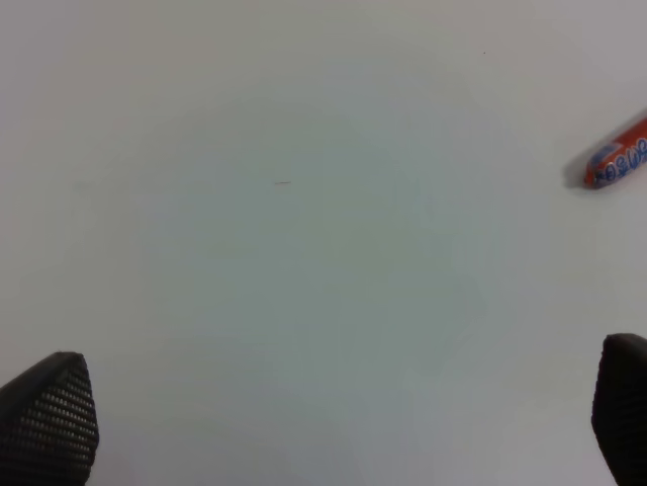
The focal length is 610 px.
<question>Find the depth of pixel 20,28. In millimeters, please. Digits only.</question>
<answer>535</answer>
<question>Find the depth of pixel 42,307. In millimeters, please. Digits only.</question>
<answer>395</answer>
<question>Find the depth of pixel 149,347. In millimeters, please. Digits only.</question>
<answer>382</answer>
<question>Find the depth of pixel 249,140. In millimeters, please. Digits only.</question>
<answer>477</answer>
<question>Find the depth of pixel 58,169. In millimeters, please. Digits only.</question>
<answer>455</answer>
